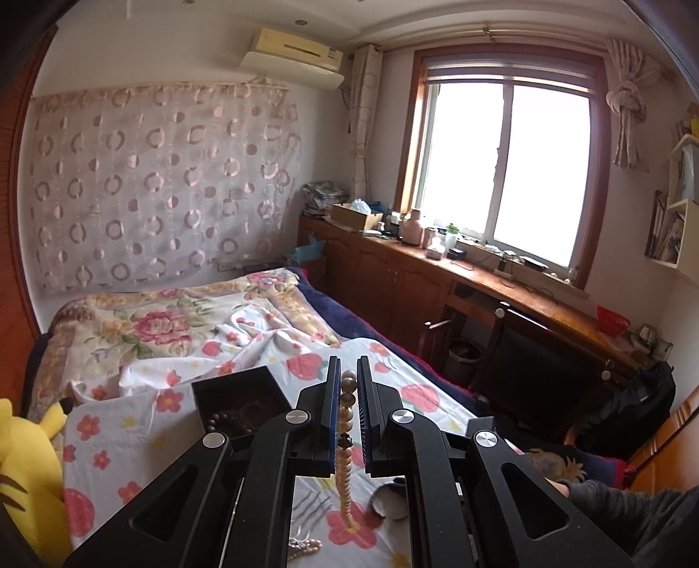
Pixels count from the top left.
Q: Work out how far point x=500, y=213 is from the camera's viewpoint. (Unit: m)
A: Around 1.55 m.
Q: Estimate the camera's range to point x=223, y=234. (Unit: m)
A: Around 1.94 m.
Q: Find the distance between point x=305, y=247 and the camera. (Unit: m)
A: Around 2.00 m.
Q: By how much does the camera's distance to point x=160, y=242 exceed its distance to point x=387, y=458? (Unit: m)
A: Around 1.55 m.
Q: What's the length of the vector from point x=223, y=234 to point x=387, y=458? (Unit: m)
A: Around 2.20 m.
